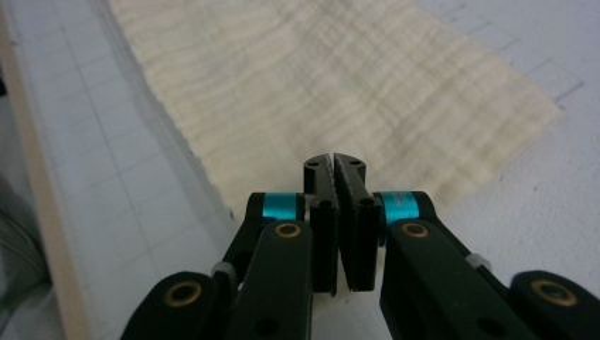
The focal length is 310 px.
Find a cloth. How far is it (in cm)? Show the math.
Position in the image: (319, 78)
Opposite edges: (166, 109), (556, 109)
Apparent size = 556 − 166 = 390 px
Real size ≈ 18.8 cm
Depth = focal length × real size ÷ apparent size = 310 × 18.8 ÷ 390 = 14.9 cm
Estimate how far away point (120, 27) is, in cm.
18.2
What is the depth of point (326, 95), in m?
0.152
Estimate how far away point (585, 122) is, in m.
0.142
